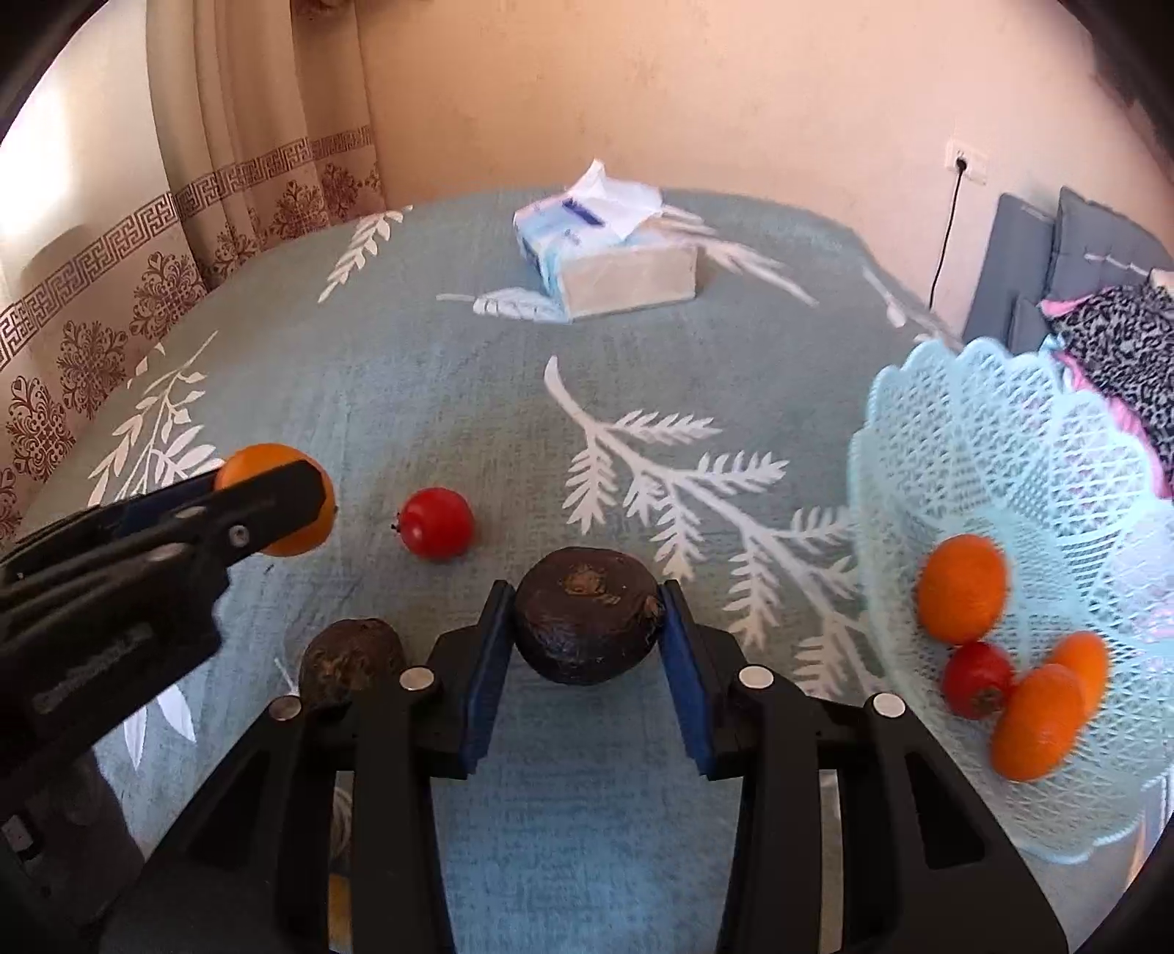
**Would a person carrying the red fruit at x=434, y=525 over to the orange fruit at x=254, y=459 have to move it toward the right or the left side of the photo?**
left

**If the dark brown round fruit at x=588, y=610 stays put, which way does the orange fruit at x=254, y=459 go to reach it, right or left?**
right

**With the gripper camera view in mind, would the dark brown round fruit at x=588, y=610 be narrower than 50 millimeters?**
yes

